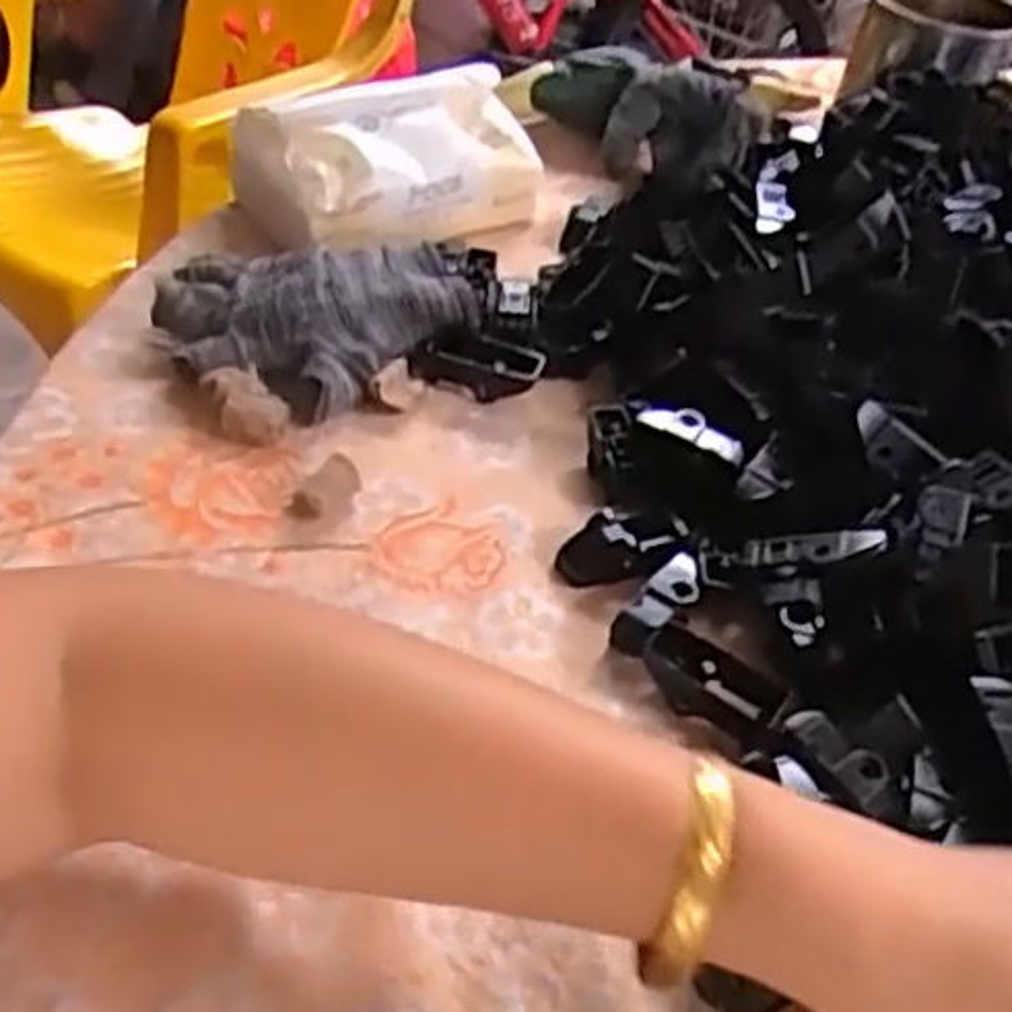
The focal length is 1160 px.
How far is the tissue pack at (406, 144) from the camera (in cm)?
60.0
